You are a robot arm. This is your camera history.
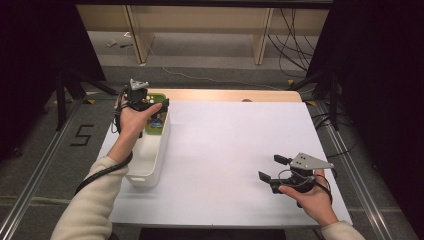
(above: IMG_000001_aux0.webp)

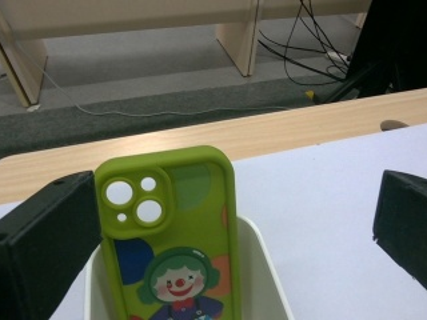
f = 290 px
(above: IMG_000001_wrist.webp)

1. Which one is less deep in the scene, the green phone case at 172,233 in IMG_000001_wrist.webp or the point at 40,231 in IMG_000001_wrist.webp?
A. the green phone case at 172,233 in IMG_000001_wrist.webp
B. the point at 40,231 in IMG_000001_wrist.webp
B.
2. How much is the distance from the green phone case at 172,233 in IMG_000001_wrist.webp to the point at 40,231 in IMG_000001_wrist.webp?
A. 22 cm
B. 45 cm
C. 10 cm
C.
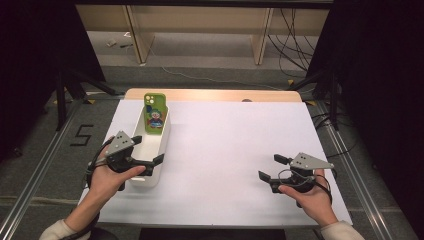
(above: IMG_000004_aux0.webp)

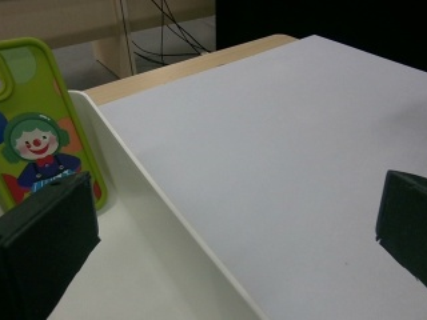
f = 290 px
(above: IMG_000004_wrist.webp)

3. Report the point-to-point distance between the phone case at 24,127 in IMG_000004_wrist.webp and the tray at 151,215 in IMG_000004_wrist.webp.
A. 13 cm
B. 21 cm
A.
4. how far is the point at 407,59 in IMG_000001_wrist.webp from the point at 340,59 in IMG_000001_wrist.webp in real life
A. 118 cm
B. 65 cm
B.
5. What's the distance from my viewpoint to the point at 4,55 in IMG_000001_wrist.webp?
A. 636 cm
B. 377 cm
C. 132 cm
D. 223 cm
C.
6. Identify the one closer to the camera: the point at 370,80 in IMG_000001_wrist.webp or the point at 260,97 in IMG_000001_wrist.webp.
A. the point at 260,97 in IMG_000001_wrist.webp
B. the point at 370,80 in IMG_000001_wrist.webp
B.
